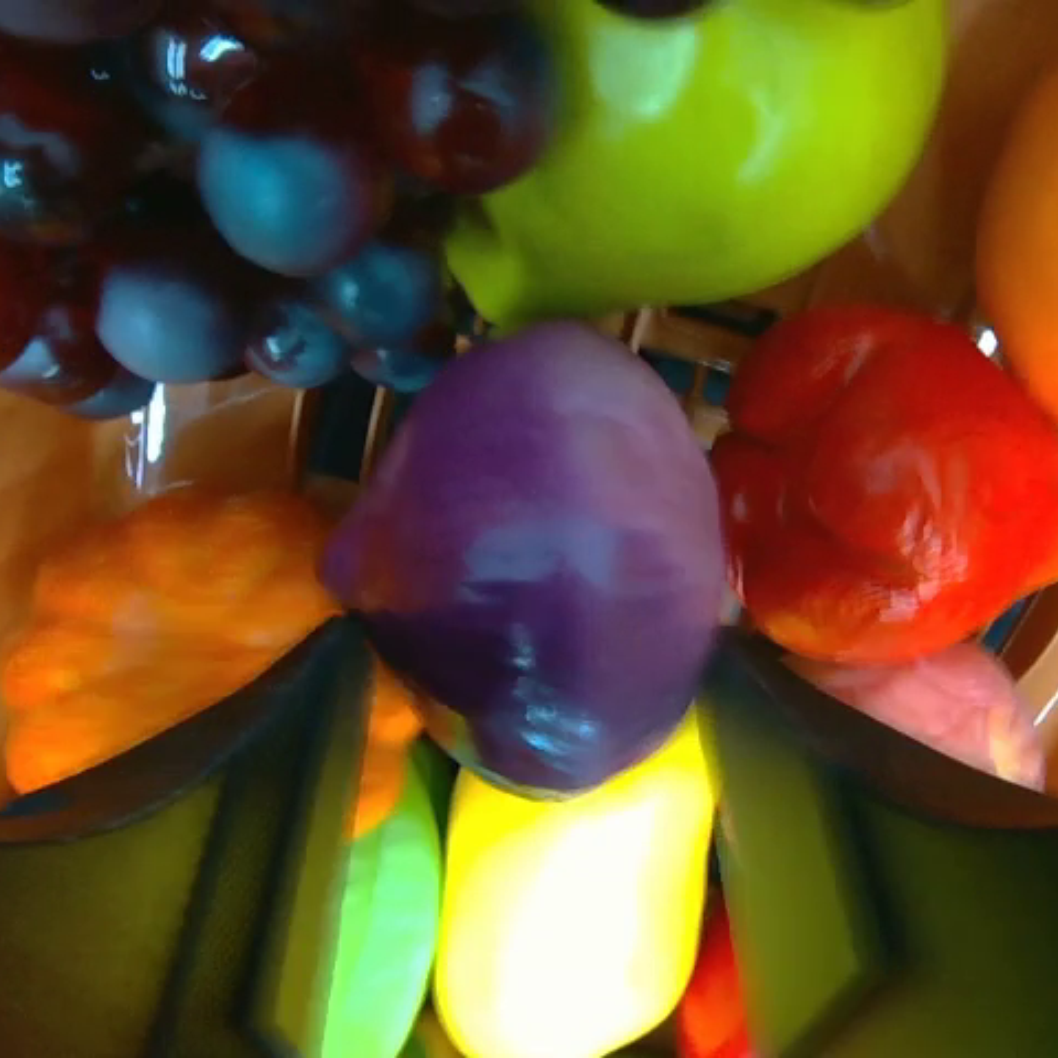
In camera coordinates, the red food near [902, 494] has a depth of 13.2 cm.
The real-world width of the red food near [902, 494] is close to 5.5 cm.
